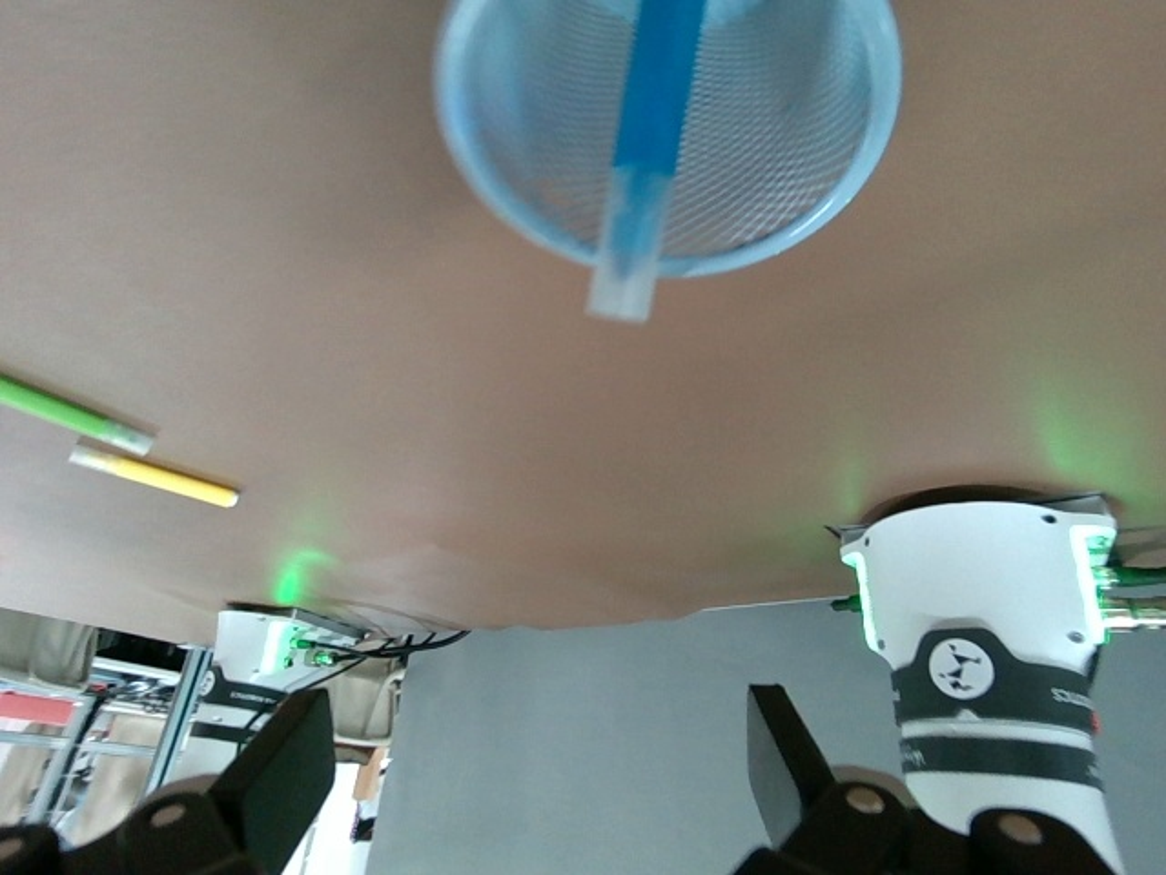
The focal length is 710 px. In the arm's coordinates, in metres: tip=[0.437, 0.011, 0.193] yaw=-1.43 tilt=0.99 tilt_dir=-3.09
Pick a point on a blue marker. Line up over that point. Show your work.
Blue marker: pixel (647, 154)
Going straight down, the gripper lands at: (626, 123)
Error right in the picture ≈ 0.010 m
Error up in the picture ≈ 0.057 m, after correcting for the viewing angle (in raw pixels, the point is below the landing spot)
Picture right, in the arm's axes = (cos(yaw), sin(yaw)) = (cos(-1.43), sin(-1.43)) = (0.140, -0.990)
Picture up, in the arm's axes = (-sin(yaw), cos(yaw)) = (0.990, 0.140)
Move = error right × picture right + error up × picture up = 0.010 × (0.140, -0.990) + 0.057 × (0.990, 0.140) = (0.058, -0.002) m
New position = tip + move = (0.437, 0.011) + (0.058, -0.002) = (0.495, 0.009) m
Length of the move = √(0.058² + (-0.002)²) = 0.058 m
Lined up before moving (within 0.02 m)? 0.058 ≥ 0.02, so no
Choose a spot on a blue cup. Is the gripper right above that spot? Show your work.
Blue cup: pixel (800, 174)
Going straight down, the gripper lands at: (626, 123)
Error right in the picture ≈ 0.046 m
Error up in the picture ≈ 0.055 m, after correcting for the viewing angle (in raw pixels, the point is below the landing spot)
Picture right, in the arm's axes = (cos(yaw), sin(yaw)) = (cos(-1.43), sin(-1.43)) = (0.140, -0.990)
Picture up, in the arm's axes = (-sin(yaw), cos(yaw)) = (0.990, 0.140)
Move = error right × picture right + error up × picture up = 0.046 × (0.140, -0.990) + 0.055 × (0.990, 0.140) = (0.061, -0.038) m
New position = tip + move = (0.437, 0.011) + (0.061, -0.038) = (0.498, -0.027) m
Length of the move = √(0.061² + (-0.038)²) = 0.072 m
Lined up (within 0.02 m)? 0.072 ≥ 0.02, so no
